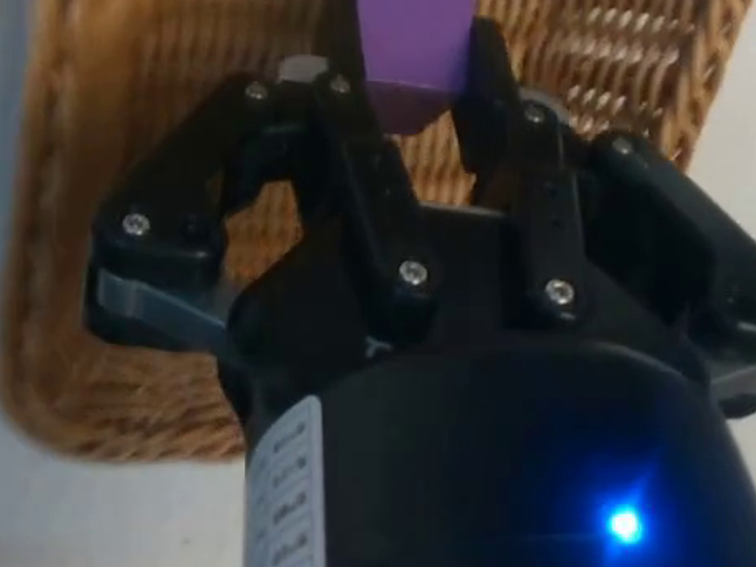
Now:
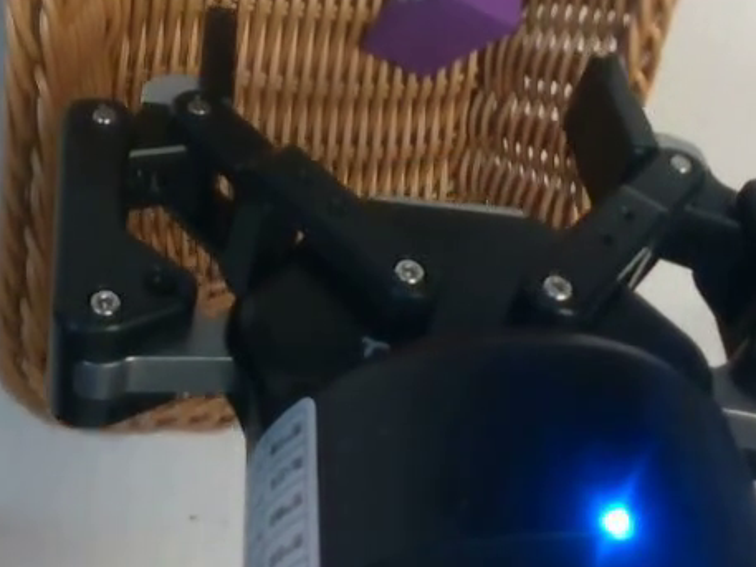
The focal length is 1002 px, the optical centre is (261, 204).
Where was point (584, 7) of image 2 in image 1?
[644, 14]
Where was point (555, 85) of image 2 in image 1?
[606, 96]
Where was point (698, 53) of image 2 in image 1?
[745, 64]
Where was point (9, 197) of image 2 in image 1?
[29, 200]
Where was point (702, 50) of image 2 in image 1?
[749, 61]
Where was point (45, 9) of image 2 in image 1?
out of view
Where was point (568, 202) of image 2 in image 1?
hidden
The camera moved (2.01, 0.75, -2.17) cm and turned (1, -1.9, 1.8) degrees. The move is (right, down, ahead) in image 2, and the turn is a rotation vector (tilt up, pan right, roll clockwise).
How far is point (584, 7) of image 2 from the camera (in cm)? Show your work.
Same point in image 1: (644, 14)
Lens distortion: small
With the camera's turn undone = (644, 14) rotated by (-1, 1.9, -1.8) degrees = (675, 17)
Parallax in x = 675 - 584 = 91 px
Pixels from centre = 675 - 261 = 414 px
Depth = (focal length · move right - pixels from centre · move ahead) / parallax = (1002 · 2.01 - 414 · (-2.17)) / 91 = (2014.02 - (-898.38)) / 91 = 2912.4 / 91 = 32.0 cm
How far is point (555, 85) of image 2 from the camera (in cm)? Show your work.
Same point in image 1: (606, 96)
Lens distortion: small
With the camera's turn undone = (606, 96) rotated by (-1, 1.9, -1.8) degrees = (640, 101)
Parallax in x = 640 - 555 = 85 px
Pixels from centre = 640 - 261 = 379 px
Depth = (focal length · move right - pixels from centre · move ahead) / parallax = (1002 · 2.01 - 379 · (-2.17)) / 85 = (2014.02 - (-822.43)) / 85 = 2836.45 / 85 = 33.4 cm
